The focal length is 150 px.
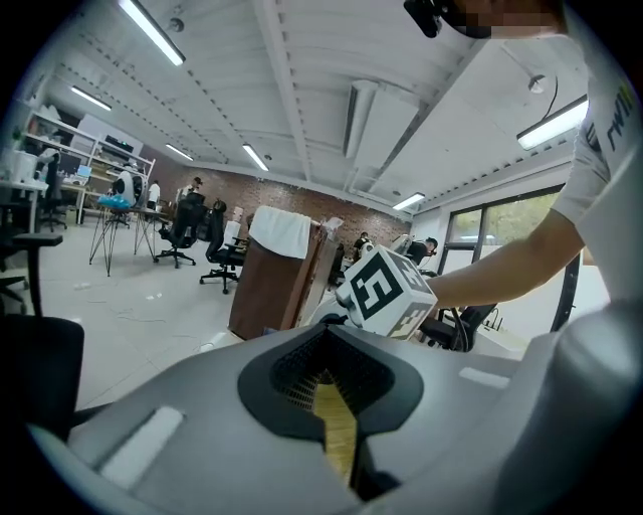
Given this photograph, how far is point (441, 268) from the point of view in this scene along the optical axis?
9.454ft

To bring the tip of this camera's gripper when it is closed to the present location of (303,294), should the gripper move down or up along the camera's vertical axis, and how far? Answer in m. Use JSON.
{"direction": "down", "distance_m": 0.261}

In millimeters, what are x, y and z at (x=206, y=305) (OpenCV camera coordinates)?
(-1207, 561, 1297)

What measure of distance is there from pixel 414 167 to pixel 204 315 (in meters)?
3.842

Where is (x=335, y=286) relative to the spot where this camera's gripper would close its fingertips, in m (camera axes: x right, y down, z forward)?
(0.293, 0.784, 3.469)

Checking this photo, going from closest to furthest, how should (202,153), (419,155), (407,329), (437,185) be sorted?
(407,329)
(419,155)
(437,185)
(202,153)

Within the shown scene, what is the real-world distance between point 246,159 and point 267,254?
4601 millimetres

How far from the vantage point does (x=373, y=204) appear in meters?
4.237

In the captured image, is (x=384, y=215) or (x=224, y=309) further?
(x=384, y=215)

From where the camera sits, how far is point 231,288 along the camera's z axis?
184.3 cm

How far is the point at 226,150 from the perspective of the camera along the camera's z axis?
137.01 inches

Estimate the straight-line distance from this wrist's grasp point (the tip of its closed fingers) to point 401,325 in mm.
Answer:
70

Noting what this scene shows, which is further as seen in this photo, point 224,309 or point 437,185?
point 437,185

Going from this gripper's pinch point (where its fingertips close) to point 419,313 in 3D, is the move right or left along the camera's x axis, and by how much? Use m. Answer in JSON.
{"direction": "right", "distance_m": 0.088}

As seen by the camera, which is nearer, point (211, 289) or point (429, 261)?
point (211, 289)

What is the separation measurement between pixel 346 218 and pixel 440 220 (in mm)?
2462

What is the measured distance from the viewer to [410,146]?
1792 millimetres

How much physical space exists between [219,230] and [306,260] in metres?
1.499

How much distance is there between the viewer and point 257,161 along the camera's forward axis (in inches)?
126.78

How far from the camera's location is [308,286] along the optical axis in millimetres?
1089

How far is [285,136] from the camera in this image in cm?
265.0

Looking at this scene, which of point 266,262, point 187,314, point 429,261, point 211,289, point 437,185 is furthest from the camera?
point 429,261

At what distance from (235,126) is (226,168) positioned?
2208mm

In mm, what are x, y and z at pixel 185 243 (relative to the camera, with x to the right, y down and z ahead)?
(-2031, -112, 1784)

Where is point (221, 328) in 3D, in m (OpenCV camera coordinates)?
(-0.883, 0.674, 1.093)

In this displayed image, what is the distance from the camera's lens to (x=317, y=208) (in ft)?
14.013

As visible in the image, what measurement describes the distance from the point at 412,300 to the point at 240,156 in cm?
531.4
